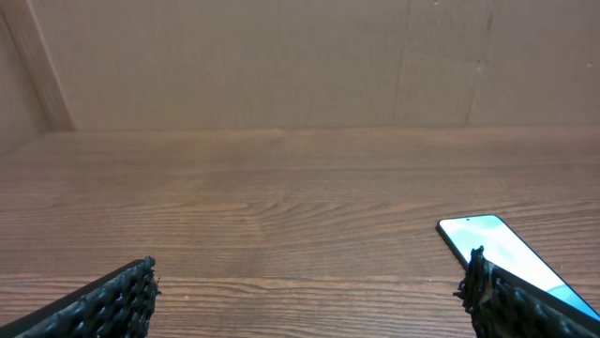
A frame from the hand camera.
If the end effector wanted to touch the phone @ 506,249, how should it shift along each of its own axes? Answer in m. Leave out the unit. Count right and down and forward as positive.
0.213, 0.138, 0.173
